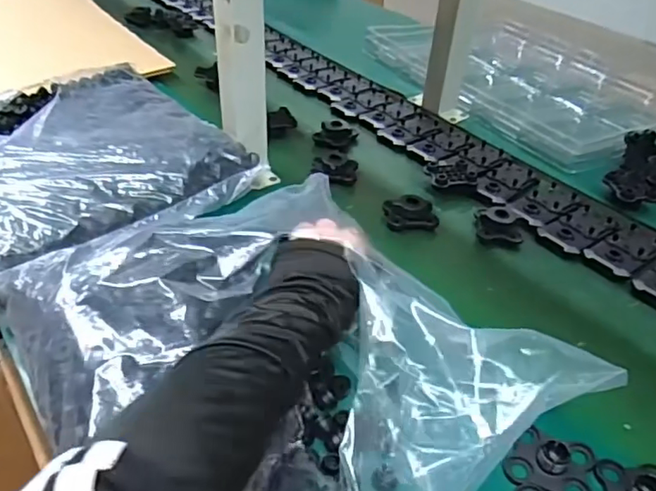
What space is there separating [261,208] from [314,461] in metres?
0.252

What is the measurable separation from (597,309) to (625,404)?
0.410 ft

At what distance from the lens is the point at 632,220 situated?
653 millimetres

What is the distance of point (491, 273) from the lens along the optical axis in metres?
0.594

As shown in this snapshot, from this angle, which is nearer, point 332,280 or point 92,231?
point 332,280

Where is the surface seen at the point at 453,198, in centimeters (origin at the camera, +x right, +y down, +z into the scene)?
(15.8, -5.9, 70.6)

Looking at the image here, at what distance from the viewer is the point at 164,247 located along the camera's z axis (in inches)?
18.30

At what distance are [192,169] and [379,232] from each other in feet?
0.725

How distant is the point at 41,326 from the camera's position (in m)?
0.419

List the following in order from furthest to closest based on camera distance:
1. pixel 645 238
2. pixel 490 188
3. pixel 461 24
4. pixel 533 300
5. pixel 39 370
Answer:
pixel 461 24 > pixel 490 188 > pixel 645 238 > pixel 533 300 > pixel 39 370

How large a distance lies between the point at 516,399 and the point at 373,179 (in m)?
0.423

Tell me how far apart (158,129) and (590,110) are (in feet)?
2.114

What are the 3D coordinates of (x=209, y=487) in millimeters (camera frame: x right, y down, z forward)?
(-59, 122, 279)

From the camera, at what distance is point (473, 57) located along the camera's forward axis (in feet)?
3.458

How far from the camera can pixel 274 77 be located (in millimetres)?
944

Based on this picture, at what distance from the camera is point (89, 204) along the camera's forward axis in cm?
56.9

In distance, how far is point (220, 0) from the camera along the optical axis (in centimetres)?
58.9

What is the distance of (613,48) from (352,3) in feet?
2.218

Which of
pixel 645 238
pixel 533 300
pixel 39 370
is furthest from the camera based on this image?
pixel 645 238

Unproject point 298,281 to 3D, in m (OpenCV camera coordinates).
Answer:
(-0.023, 0.028, 0.439)

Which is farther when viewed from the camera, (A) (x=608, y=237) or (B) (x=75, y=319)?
(A) (x=608, y=237)

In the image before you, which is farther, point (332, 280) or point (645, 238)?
point (645, 238)

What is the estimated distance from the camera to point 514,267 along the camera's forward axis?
0.602 meters
